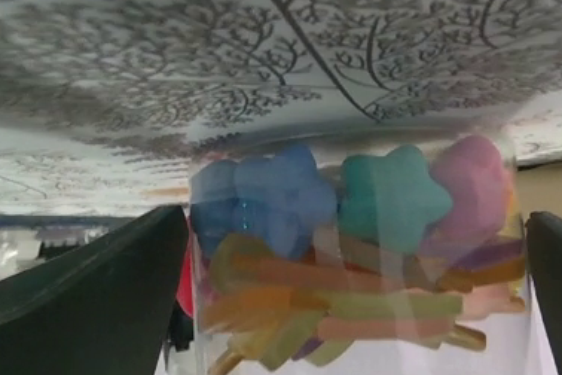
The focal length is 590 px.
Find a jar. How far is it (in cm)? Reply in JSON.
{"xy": [367, 366], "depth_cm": 12.3}
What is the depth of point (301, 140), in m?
0.129
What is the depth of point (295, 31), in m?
0.064
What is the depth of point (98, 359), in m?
0.102
